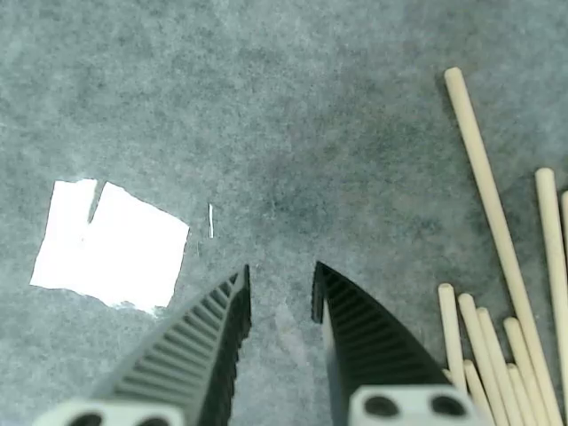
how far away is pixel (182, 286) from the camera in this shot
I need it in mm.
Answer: 160 millimetres
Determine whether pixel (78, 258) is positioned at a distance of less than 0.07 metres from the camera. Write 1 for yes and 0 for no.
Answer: 0
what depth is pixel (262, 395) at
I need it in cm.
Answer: 17.3 centimetres
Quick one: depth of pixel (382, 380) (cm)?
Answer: 8.0 centimetres
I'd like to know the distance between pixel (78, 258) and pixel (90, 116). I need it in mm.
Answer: 54 millimetres
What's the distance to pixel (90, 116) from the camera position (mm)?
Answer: 143 millimetres
